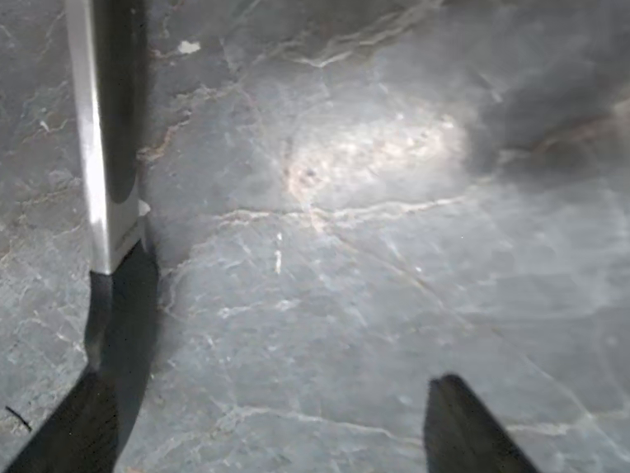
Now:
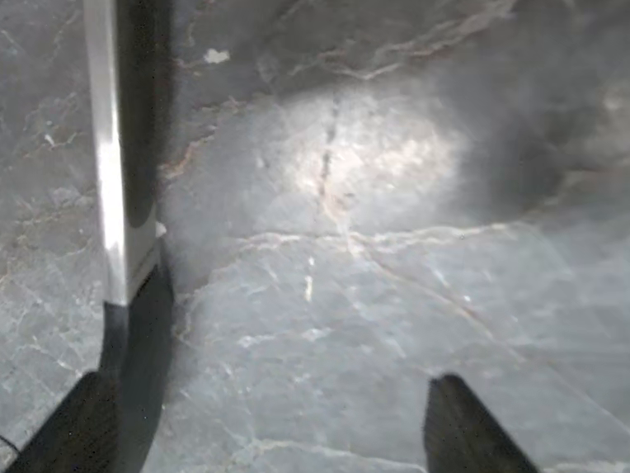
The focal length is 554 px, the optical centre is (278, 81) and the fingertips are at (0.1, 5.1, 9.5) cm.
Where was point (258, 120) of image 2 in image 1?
[227, 105]
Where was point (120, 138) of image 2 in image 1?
[100, 121]
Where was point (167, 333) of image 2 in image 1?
[154, 305]
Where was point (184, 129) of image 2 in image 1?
[162, 114]
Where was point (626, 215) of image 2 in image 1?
[554, 190]
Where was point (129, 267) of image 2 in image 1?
[112, 239]
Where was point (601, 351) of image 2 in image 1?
[540, 318]
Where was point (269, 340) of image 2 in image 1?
[245, 311]
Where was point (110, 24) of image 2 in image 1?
[88, 16]
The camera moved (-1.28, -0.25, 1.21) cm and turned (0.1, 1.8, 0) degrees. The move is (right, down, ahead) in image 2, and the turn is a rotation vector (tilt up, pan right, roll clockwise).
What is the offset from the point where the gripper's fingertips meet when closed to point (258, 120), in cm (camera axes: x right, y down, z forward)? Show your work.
Same point in image 1: (227, 105)
Lens distortion: small
Without the rotation = (227, 105) rotated by (-0.1, -1.8, 0) degrees = (209, 106)
Disparity in x = 209 - 258 = -49 px
Pixels from centre = 209 - 278 = -69 px
Depth = (focal length × move right - pixels from centre × move ahead) / disparity = (554 × (-1.28) - (-69) × 1.21) / (-49) = (-709.12 - (-83.49)) / (-49) = -625.63 / (-49) = 12.8 cm
Right of the camera = (x - centre x) × depth / focal length = (258 - 278) × 12.8 / 554 = -0.5 cm
Down from the camera = (y - centre y) × depth / focal length = (120 - 81) × 12.8 / 554 = 0.9 cm
From the fingertips = (right, down, depth) - fingertips = (-0.5, 0.9, 12.8) - (0.1, 5.1, 9.5) = (-0.6, -4.2, 3.3) cm
Would the fingertips close on that exact spot? no
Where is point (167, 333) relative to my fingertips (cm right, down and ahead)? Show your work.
Same point in image 1: (154, 305)
Lens distortion: small
Without the rotation = (154, 305) rotated by (-0.1, -1.8, 0) degrees = (135, 308)
Disparity in x = 135 - 167 = -32 px
Pixels from centre = 135 - 278 = -143 px
Depth = (focal length × move right - pixels from centre × move ahead) / disparity = (554 × (-1.28) - (-143) × 1.21) / (-32) = (-709.12 - (-173.03)) / (-32) = -536.09 / (-32) = 16.8 cm
Right of the camera ≈ -3.3 cm
Down from the camera ≈ 7.1 cm
From the fingertips = (right, down, depth) - fingertips = (-3.3, 7.1, 16.8) - (0.1, 5.1, 9.5) = (-3.4, 2.0, 7.3) cm
Would the fingertips close on that exact spot? no
